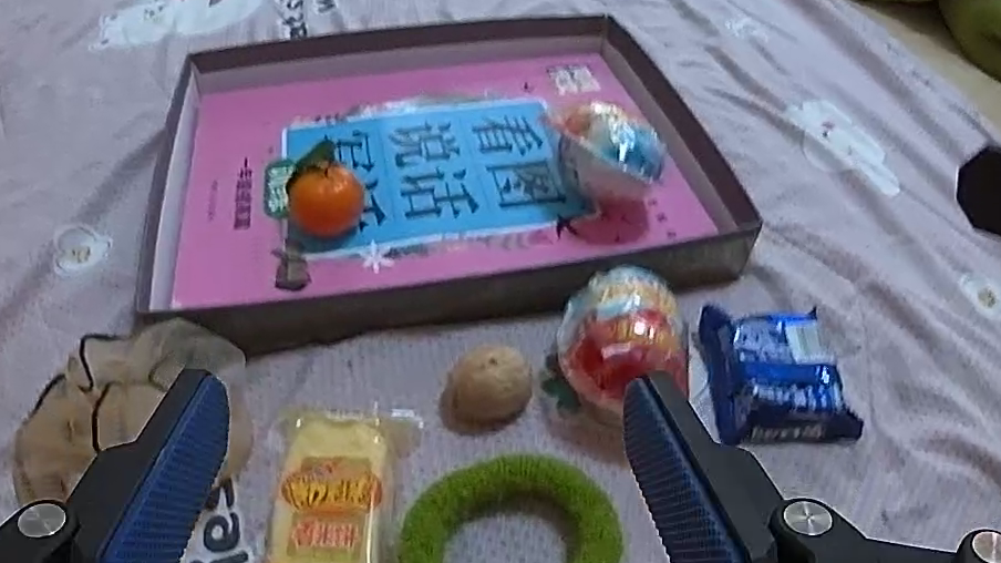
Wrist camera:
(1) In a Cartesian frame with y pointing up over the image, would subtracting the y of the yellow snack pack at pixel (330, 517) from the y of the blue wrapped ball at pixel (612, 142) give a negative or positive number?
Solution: Positive.
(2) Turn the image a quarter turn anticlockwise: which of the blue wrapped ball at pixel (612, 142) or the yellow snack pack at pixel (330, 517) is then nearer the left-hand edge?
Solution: The blue wrapped ball.
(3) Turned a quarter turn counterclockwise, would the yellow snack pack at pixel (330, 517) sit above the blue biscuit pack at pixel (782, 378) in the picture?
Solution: No.
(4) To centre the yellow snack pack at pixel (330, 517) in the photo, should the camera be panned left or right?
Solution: Left.
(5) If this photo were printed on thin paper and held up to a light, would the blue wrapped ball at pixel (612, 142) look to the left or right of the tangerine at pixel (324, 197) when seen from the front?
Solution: Right.
